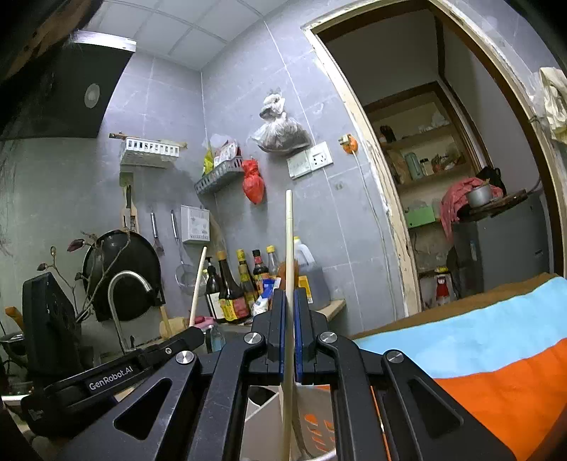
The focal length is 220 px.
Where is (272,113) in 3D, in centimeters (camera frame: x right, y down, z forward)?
(-4.8, -47.3, 72.6)

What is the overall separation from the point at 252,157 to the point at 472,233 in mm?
1111

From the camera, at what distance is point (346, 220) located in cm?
69.9

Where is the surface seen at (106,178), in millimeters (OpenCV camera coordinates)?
(-693, -235, 613)

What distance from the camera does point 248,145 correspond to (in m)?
0.91

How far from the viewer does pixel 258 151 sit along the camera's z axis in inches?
34.76

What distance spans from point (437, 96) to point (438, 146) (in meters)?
0.50

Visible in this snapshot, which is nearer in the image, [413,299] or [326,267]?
[413,299]

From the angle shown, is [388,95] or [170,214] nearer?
[170,214]

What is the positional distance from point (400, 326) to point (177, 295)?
780 mm

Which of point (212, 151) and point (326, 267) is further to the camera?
point (212, 151)

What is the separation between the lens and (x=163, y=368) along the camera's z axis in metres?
0.06

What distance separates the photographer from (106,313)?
49.4cm

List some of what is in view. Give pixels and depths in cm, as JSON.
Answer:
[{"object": "white holder", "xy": [262, 408], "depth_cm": 11.0}]

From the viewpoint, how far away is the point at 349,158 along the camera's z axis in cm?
67.3

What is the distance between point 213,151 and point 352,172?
71.1cm

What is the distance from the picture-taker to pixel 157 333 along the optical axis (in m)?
0.66

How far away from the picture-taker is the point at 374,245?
65.4cm
